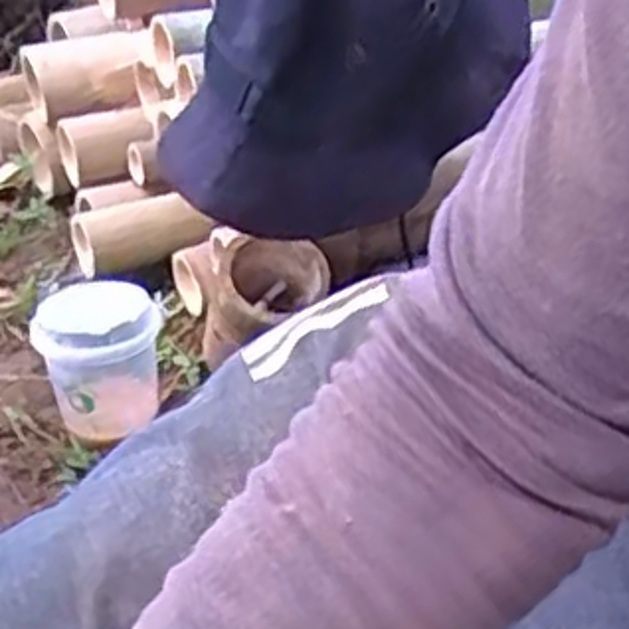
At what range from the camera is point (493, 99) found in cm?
78.7

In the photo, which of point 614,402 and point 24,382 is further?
point 24,382

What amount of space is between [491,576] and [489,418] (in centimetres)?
4.8

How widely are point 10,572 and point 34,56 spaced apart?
2.013 ft

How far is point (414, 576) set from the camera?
323mm

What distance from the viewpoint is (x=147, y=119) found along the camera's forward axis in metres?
1.060

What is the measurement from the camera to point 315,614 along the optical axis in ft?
1.021

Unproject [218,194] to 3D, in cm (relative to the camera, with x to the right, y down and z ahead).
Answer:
(-5.8, -7.3, 70.6)

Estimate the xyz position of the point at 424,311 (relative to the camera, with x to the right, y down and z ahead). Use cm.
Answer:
(3.4, -0.1, 35.1)

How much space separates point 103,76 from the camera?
41.69 inches

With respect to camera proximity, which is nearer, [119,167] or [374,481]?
[374,481]

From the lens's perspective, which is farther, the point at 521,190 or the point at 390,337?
the point at 390,337

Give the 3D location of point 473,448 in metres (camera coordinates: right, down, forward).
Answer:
(0.048, 0.040, 0.340)

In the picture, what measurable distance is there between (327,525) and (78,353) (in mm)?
480

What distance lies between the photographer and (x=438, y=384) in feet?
1.119

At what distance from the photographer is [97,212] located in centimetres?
97.2

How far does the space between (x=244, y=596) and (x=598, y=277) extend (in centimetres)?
13.0

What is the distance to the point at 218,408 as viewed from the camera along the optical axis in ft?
1.899

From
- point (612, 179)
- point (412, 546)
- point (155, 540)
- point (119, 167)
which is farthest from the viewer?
point (119, 167)

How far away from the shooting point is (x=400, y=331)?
0.358 meters

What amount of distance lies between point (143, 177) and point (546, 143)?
0.746 m

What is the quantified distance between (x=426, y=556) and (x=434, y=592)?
0.011 m

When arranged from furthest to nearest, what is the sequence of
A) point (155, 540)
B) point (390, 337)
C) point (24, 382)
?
1. point (24, 382)
2. point (155, 540)
3. point (390, 337)
